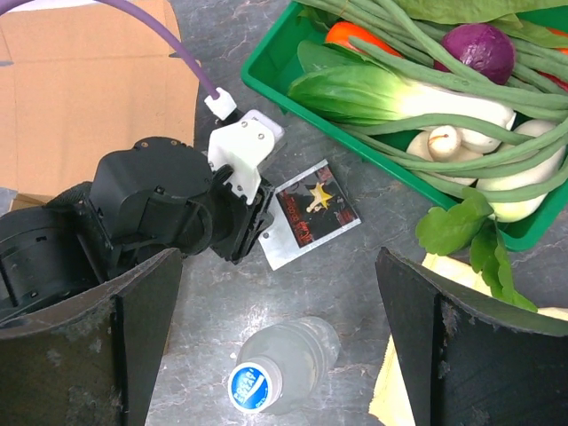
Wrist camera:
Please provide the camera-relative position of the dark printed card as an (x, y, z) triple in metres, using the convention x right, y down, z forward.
[0.042, -0.007, 0.433]

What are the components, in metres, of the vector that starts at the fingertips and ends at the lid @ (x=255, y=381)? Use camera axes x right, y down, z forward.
[-0.014, 0.085, 0.062]

